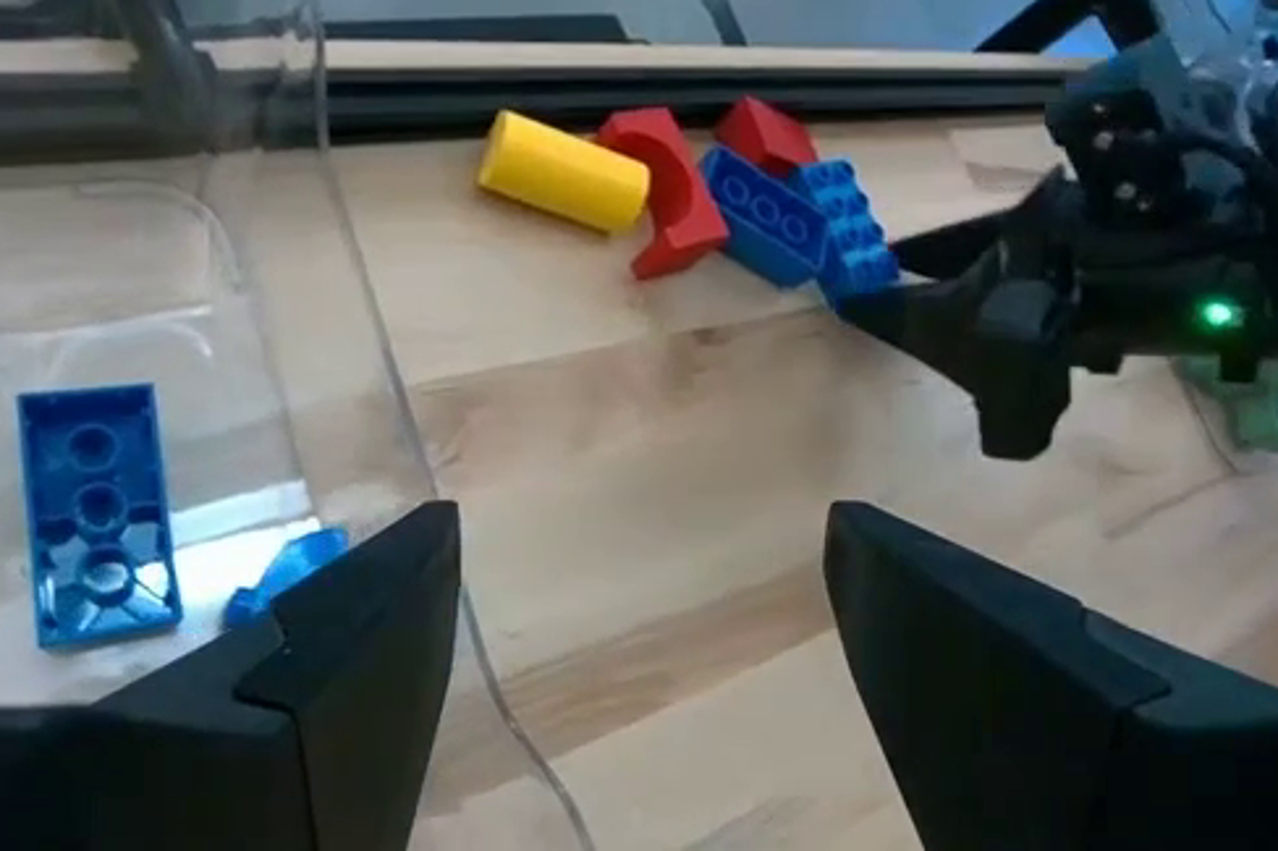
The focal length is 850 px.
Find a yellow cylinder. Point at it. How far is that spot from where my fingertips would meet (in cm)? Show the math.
Where the fingertips would meet: at (649, 543), depth ≈ 11.0 cm
Yellow cylinder: at (548, 168), depth ≈ 31.6 cm
Ahead = object depth - fingertip depth = 31.6 - 11.0 = 20.6 cm
Right of the fingertips ≈ -1.8 cm
Down from the fingertips ≈ -10.3 cm
Straight-line distance = √(ahead² + right² + down²) = √(20.6² + (-1.8)² + (-10.3)²) = 23.1 cm
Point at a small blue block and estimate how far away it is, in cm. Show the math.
Location: (776, 226)
Edge pixels: (734, 255), (782, 183)
Apparent span = √((782 - 734)² + (255 - 183)²) = 87 px
Real span ≈ 3.9 cm
Distance from the camera = focal length · real span / apparent span = 850 · 3.9 / 87 = 38.1 cm
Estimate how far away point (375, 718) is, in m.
0.073
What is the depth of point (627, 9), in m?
1.637
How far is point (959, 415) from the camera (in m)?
0.406
